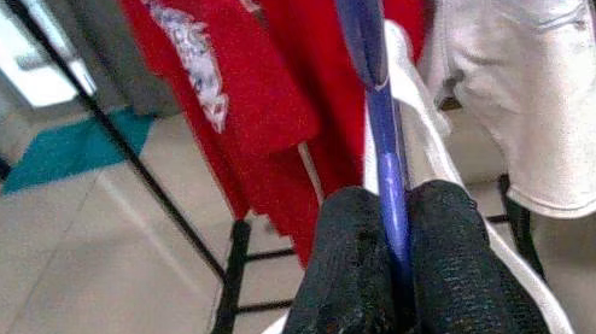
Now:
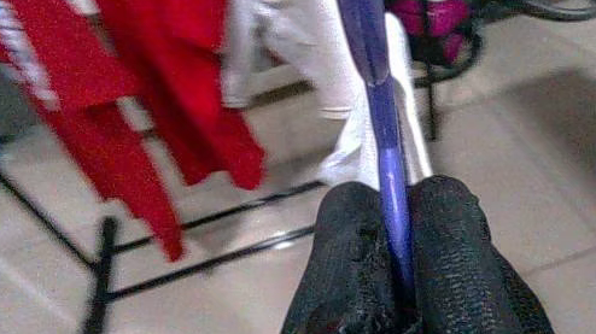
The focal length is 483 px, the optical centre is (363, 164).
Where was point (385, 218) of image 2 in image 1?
on the gripper
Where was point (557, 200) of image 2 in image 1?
out of view
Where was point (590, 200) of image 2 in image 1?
out of view
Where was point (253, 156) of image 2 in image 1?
hidden
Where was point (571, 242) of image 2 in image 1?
out of view
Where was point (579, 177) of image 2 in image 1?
out of view
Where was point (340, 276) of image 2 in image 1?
on the gripper
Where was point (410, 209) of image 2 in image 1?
on the gripper
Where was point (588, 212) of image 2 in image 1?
out of view
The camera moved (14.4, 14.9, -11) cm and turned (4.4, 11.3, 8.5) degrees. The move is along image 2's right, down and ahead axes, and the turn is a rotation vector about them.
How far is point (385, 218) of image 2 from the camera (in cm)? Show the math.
In image 1: it moves with the camera, so can't triangulate
Depth by eye: about 8.0 cm
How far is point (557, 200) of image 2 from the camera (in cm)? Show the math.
In image 1: out of view, so can't triangulate
Depth by eye: about 97.3 cm
